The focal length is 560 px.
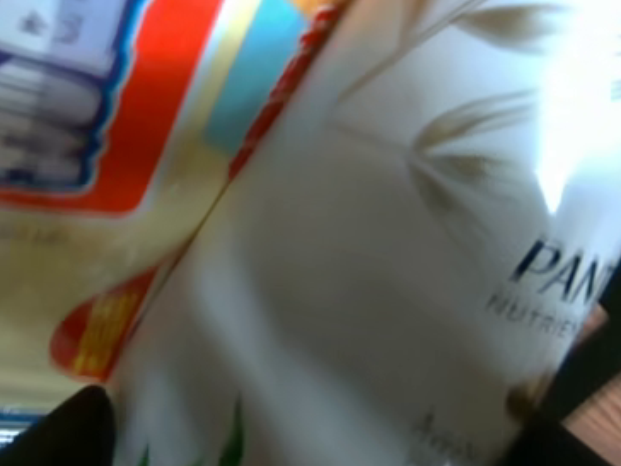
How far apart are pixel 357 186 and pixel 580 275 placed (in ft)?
0.104

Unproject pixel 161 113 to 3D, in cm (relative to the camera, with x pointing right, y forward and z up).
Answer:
(-2.4, 8.9, 1.9)

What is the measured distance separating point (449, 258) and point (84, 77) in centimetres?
6.0

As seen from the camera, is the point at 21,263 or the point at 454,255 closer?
the point at 454,255

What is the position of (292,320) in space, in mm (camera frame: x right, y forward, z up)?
(-3, 80, -13)

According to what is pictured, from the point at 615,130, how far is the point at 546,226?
16mm

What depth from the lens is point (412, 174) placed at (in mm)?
76

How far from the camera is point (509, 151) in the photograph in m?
0.073

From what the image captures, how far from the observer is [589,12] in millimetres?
73

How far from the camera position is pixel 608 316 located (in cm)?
10.7

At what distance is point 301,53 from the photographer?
90mm

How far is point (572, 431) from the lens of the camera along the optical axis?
0.106 metres

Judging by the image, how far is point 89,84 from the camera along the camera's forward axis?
0.272 ft

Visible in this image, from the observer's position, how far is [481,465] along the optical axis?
0.074 metres

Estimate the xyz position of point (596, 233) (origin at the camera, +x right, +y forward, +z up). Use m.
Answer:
(0.037, 0.074, 0.000)

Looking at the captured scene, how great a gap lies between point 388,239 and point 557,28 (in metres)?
0.035

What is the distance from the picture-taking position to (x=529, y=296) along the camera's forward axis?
0.240ft

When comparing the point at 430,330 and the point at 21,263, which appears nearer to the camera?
the point at 430,330

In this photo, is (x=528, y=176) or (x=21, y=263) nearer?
(x=528, y=176)

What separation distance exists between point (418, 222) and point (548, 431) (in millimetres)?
35

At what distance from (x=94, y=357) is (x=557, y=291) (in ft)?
0.277
